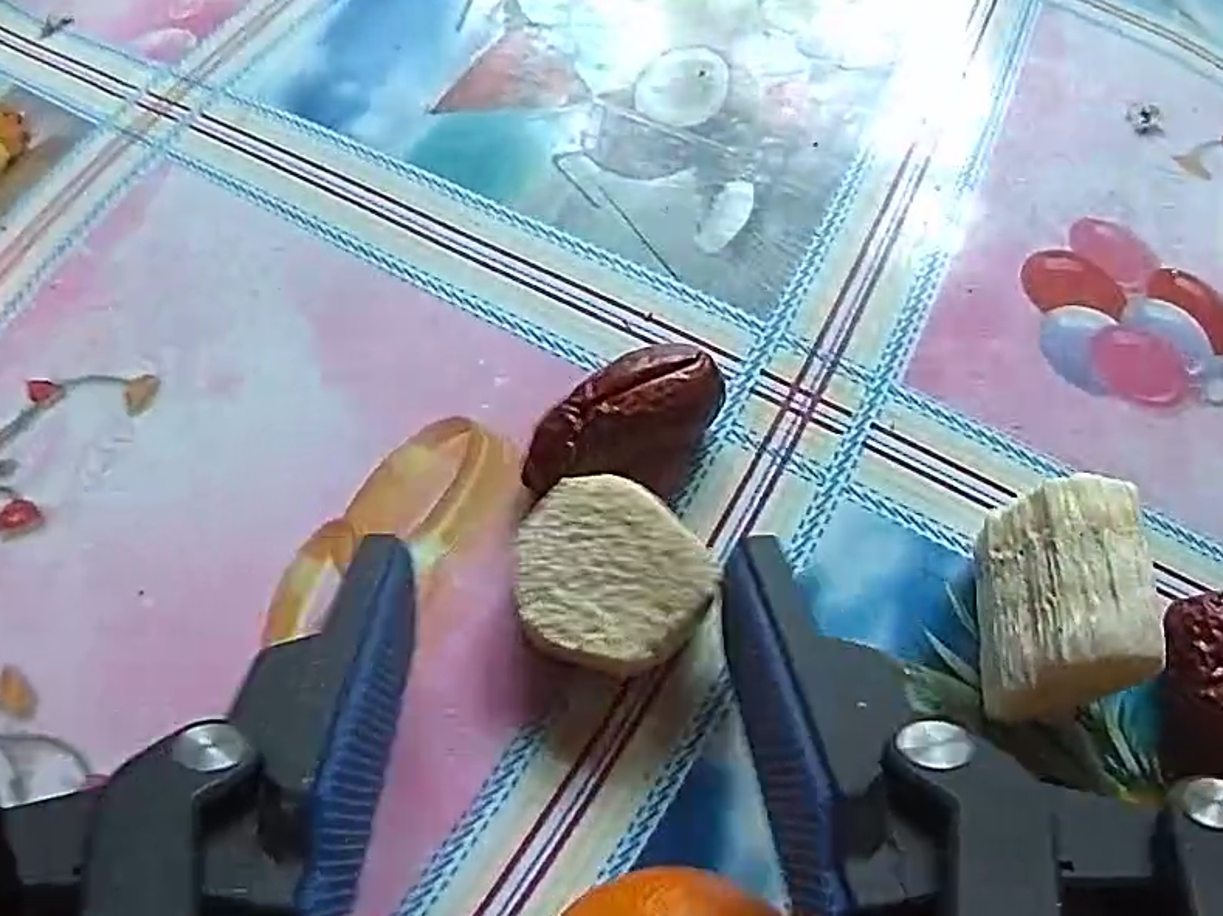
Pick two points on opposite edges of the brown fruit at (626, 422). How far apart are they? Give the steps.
Real size ~ 2.4 cm
Edges: (539, 420), (707, 424)
Size in the image = sqrt((707 - 539)**2 + (424 - 420)**2) = 168 px
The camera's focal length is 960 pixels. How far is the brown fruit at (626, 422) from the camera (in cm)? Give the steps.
Distance from the camera = focal length * real size / size in the image = 960 * 2.4 / 168 = 13.7 cm
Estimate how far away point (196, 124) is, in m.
0.195
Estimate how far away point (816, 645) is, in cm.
9.4
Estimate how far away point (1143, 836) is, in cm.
6.6
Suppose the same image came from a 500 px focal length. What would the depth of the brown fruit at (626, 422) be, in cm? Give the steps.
Distance from the camera = focal length * real size / size in the image = 500 * 2.4 / 168 = 7.1 cm
